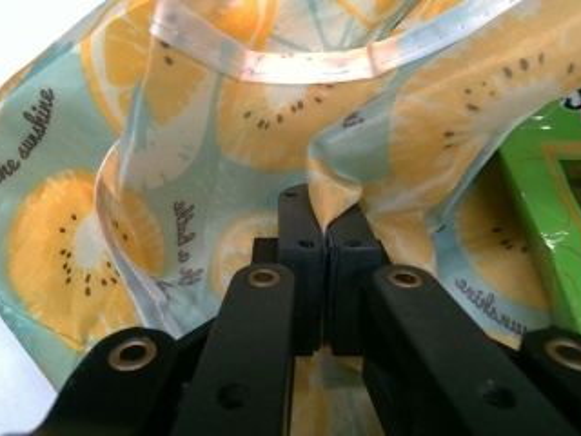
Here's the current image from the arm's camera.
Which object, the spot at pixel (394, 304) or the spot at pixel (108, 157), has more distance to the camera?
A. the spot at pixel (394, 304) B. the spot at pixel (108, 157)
B
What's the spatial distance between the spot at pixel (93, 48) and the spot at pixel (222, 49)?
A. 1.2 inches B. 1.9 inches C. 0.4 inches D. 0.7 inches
A
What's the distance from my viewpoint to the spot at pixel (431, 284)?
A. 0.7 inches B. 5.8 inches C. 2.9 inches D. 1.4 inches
C
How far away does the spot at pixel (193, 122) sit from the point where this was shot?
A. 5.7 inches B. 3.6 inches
B
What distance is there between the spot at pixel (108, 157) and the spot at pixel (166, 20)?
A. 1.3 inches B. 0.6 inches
A
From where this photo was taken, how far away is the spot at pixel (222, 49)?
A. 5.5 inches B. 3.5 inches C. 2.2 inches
B
